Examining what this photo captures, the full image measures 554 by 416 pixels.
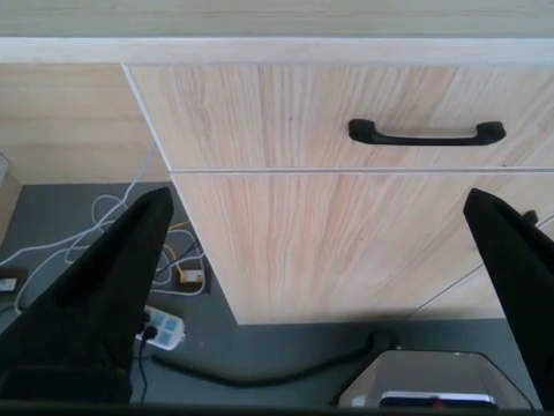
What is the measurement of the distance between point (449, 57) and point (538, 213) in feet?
1.016

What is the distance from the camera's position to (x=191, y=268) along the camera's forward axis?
1072mm

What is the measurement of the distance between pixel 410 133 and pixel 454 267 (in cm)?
38.8

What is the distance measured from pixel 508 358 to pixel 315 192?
35.73 inches

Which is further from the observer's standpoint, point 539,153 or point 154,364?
point 154,364

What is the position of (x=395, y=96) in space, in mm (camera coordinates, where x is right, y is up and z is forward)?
(88, 82, 280)

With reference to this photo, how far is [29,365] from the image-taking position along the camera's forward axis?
0.071m

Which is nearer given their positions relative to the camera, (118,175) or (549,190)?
(549,190)

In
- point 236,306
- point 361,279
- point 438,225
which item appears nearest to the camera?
point 438,225

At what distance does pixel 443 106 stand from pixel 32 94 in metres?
0.894

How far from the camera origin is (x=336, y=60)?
249mm

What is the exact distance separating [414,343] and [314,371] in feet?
0.901

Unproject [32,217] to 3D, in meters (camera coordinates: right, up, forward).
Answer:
(-0.690, -0.028, 1.119)

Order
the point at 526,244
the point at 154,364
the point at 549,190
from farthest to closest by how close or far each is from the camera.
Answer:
the point at 154,364, the point at 549,190, the point at 526,244

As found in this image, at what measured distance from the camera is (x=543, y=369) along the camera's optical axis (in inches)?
3.48

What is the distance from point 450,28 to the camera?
0.776 ft

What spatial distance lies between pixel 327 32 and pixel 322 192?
19.2cm

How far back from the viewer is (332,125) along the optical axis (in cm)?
30.9

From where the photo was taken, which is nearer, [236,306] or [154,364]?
[236,306]

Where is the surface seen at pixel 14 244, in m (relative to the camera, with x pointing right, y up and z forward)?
(-0.719, -0.100, 1.085)

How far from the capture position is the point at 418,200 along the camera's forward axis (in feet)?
1.380

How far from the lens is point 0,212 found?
1082 millimetres

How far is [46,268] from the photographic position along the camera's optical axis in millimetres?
1059
